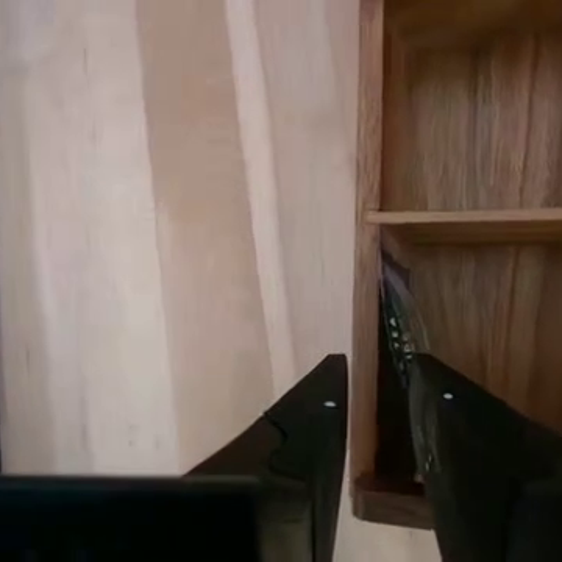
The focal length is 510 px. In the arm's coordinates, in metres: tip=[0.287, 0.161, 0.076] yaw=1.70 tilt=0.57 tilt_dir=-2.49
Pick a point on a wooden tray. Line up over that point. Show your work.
Wooden tray: at (495, 281)
Where the gripper would land: (434, 366)
Error right in the picture ≈ 0.024 m
Error up in the picture ≈ 0.030 m
Picture right, in the arm's axes = (cos(yaw), sin(yaw)) = (cos(1.70), sin(1.70)) = (-0.129, 0.992)
Picture up, in the arm's axes = (-sin(yaw), cos(yaw)) = (-0.992, -0.129)
Move = error right × picture right + error up × picture up = 0.024 × (-0.129, 0.992) + 0.030 × (-0.992, -0.129) = (-0.033, 0.020) m
Target = tip + move = (0.287, 0.161) + (-0.033, 0.020) = (0.254, 0.181) m
Length of the move = √((-0.033)² + 0.020²) = 0.039 m
Already lined up (within 0.02 m)? 0.039 ≥ 0.02, so no
